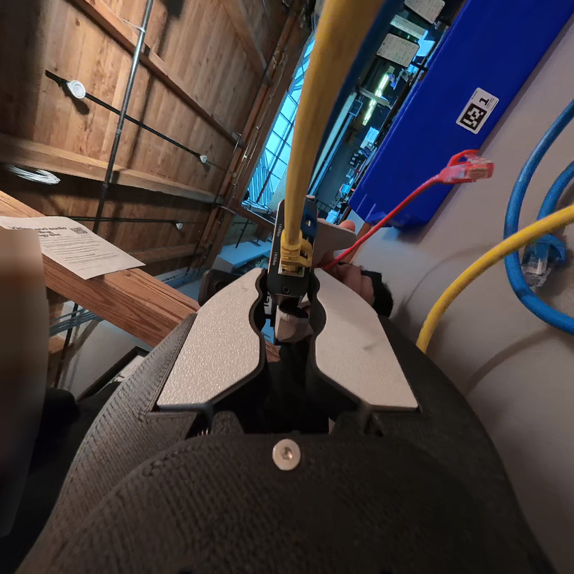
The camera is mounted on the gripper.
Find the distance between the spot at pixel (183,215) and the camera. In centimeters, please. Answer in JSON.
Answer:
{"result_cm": 473.0}
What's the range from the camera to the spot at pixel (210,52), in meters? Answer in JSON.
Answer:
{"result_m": 3.345}
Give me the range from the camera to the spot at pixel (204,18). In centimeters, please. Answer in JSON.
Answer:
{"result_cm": 300.0}
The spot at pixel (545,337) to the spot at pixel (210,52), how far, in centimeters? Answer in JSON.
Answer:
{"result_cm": 475.7}
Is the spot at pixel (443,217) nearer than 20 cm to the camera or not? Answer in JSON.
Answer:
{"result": false}
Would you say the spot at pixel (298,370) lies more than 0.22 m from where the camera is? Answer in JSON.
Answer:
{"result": true}
